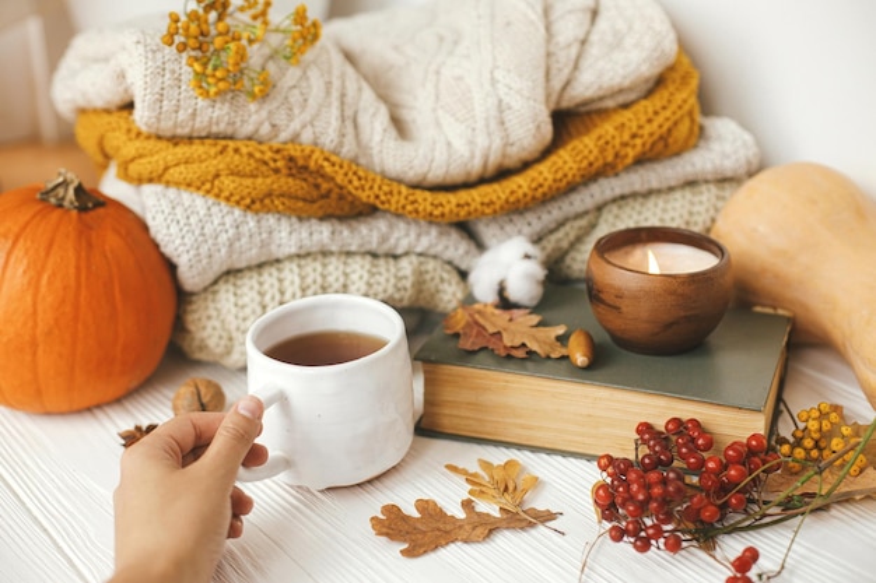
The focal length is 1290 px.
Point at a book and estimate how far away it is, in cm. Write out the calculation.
Position in the image: (605, 386)
Endpoints: (423, 397), (784, 372)
Apparent span = √((784 − 423)² + (397 − 372)²) = 362 px
Real span ≈ 19.9 cm
Distance = focal length × real span ÷ apparent span = 1290 × 19.9 ÷ 362 = 70.9 cm
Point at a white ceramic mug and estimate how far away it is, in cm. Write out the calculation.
Position in the image: (332, 396)
Endpoints: (326, 487), (337, 294)
Apparent span = √((337 − 326)² + (487 − 294)²) = 193 px
Real span ≈ 9.9 cm
Distance = focal length × real span ÷ apparent span = 1290 × 9.9 ÷ 193 = 66.2 cm
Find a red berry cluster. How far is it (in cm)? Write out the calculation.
Position in the image: (677, 484)
Endpoints: (599, 509), (777, 453)
Apparent span = √((777 − 599)² + (509 − 453)²) = 187 px
Real span ≈ 9.3 cm
Distance = focal length × real span ÷ apparent span = 1290 × 9.3 ÷ 187 = 64.2 cm
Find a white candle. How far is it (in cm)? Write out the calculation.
Position in the image: (662, 257)
Endpoints: (606, 255), (717, 260)
Apparent span = √((717 − 606)² + (260 − 255)²) = 111 px
Real span ≈ 6.3 cm
Distance = focal length × real span ÷ apparent span = 1290 × 6.3 ÷ 111 = 73.2 cm
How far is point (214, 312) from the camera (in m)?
0.78
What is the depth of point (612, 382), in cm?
69.0
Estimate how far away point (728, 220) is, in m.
0.81
